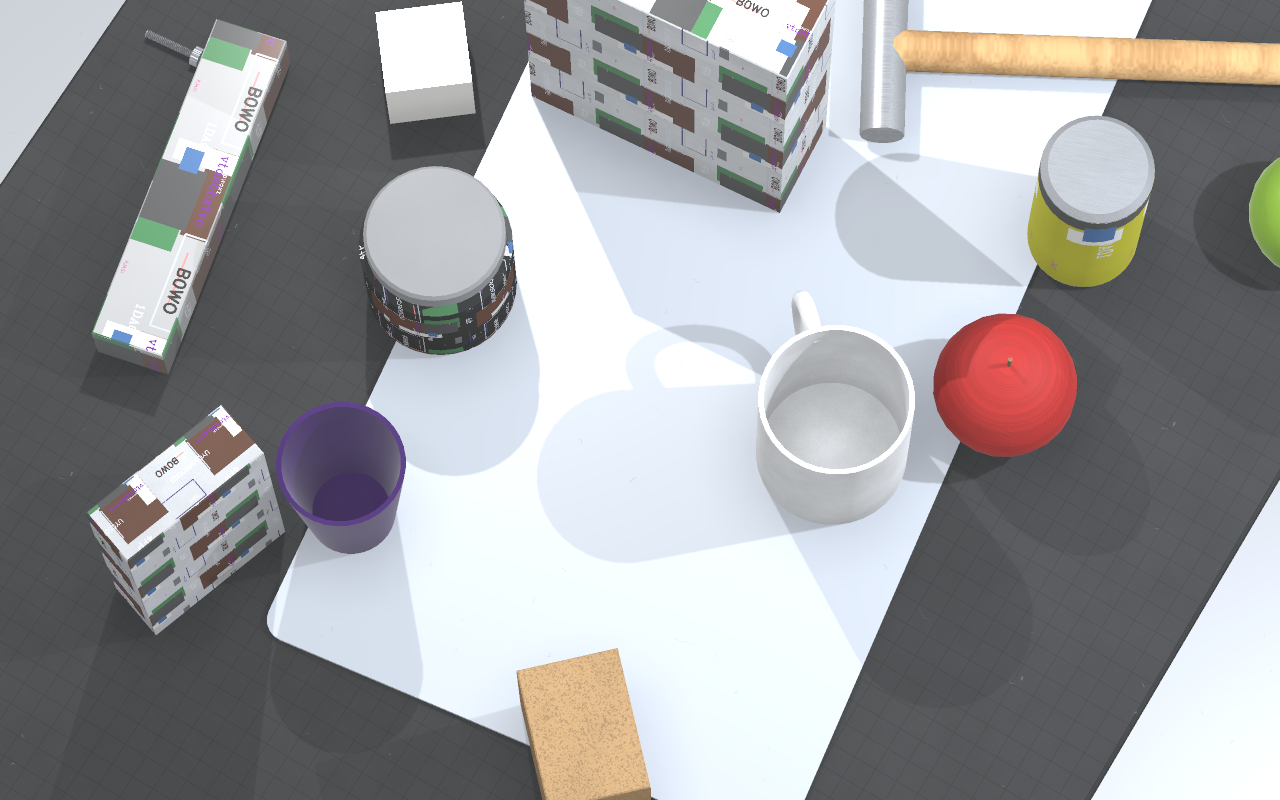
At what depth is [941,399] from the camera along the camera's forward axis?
290.3cm

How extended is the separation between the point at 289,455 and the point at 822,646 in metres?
0.331

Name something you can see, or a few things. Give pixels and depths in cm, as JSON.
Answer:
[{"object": "box", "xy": [191, 196], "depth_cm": 296.3}, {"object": "cube", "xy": [425, 62], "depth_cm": 297.1}]

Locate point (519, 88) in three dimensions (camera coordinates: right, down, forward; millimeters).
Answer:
(-73, -189, 3019)

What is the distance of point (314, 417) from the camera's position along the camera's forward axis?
2.860 metres

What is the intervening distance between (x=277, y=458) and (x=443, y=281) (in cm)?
14.2

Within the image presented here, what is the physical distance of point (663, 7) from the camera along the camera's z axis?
110.03 inches

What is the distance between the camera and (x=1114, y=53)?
117.93 inches

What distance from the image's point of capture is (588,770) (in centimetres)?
280.8

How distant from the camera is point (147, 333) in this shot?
115.66 inches

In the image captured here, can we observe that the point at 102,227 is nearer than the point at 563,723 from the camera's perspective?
No

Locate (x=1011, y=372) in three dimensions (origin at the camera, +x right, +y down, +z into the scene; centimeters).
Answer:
(21.5, -1.6, 288.0)

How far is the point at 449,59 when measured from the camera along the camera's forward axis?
2.972 metres

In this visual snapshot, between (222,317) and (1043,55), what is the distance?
51.7cm

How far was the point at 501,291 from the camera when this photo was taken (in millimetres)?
2915

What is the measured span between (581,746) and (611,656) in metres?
0.055

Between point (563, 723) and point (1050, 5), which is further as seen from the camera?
point (1050, 5)
